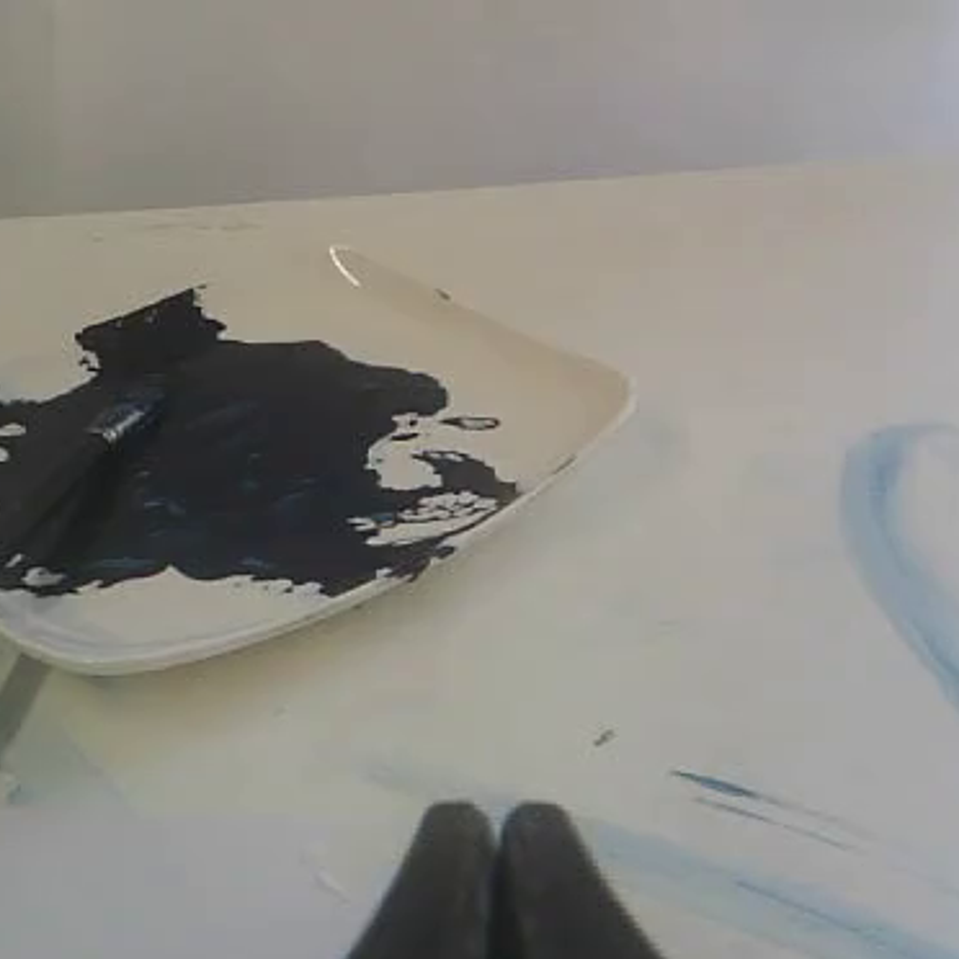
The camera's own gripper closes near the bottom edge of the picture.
### Along the gripper's pointing direction, would the plate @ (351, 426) lie beyond a 22 centimetres advance? (yes/no)
yes

### How far does the arm still need to advance before the fingertips are even with the long thin black-handled paintbrush? Tell me briefly.
Still 33.2 centimetres.

### Tell me the sideways offset of the plate relative to the end effector. Tell me briefly.
Probably 4.3 centimetres to the left.

### What's the sideways correction so the jaws line up with the long thin black-handled paintbrush? Reply in plain English.
Roughly 15.9 centimetres to the left for the long thin black-handled paintbrush.

